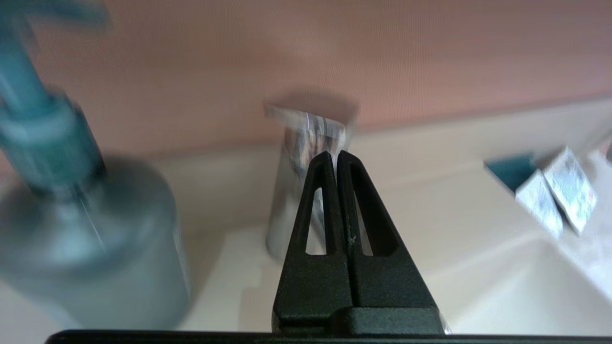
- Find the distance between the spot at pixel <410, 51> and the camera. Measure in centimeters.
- The camera is 25.5 cm from the spot at pixel <410, 51>.
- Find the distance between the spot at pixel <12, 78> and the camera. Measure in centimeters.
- The camera is 10.0 cm from the spot at pixel <12, 78>.
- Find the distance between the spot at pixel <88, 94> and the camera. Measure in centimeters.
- The camera is 18.3 cm from the spot at pixel <88, 94>.
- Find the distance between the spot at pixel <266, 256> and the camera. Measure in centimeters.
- The camera is 29.0 cm from the spot at pixel <266, 256>.
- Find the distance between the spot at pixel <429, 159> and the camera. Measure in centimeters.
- The camera is 35.8 cm from the spot at pixel <429, 159>.
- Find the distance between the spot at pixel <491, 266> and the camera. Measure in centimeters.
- The camera is 32.3 cm from the spot at pixel <491, 266>.
